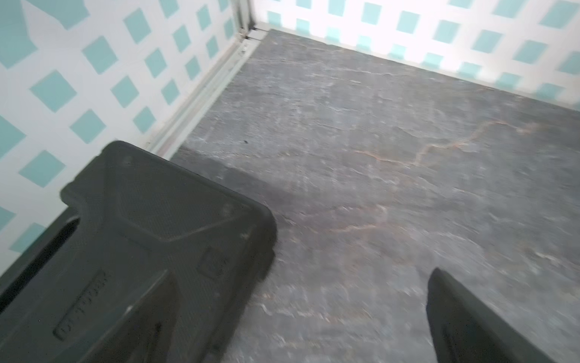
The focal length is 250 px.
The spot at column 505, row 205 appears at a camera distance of 29 cm.
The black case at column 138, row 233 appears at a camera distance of 22 cm.
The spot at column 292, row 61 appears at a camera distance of 45 cm.
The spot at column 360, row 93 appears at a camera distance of 40 cm.
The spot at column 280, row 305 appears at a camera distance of 24 cm.
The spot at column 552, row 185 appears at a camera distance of 30 cm.
